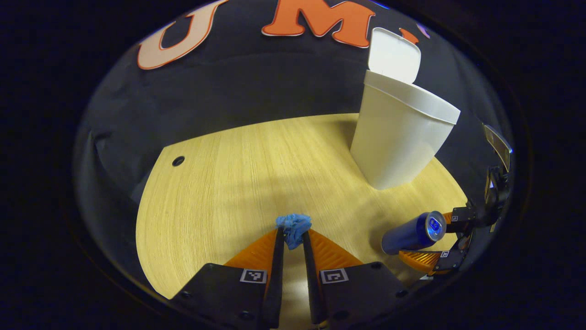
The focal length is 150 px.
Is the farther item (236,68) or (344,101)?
(344,101)

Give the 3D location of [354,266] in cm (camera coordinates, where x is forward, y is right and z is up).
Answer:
(6.1, 3.6, -6.7)

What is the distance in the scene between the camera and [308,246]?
10.0 cm

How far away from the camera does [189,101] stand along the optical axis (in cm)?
35.4

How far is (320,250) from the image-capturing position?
93 millimetres

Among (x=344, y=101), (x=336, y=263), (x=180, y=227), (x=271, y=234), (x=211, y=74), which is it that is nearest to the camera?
(x=336, y=263)

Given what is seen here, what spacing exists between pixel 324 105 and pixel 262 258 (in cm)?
55.0

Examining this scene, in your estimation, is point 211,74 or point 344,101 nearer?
point 211,74

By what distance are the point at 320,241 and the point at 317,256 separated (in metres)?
0.023

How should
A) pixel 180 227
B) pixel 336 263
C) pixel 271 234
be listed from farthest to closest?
1. pixel 180 227
2. pixel 271 234
3. pixel 336 263

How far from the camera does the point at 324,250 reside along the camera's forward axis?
0.092 metres

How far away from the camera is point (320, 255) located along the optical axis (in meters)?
0.085

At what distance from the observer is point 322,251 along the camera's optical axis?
0.091 metres

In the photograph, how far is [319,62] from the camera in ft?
1.141

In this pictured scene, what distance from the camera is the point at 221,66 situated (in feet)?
0.995

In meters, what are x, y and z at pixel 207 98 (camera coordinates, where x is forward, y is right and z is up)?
(0.372, -0.279, 0.254)

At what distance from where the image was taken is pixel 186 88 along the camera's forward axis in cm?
31.6

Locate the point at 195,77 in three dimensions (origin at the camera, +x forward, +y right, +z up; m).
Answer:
(0.298, -0.302, 0.320)

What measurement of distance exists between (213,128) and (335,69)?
48.6cm

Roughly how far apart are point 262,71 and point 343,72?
267 millimetres

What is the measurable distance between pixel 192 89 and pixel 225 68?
135 millimetres
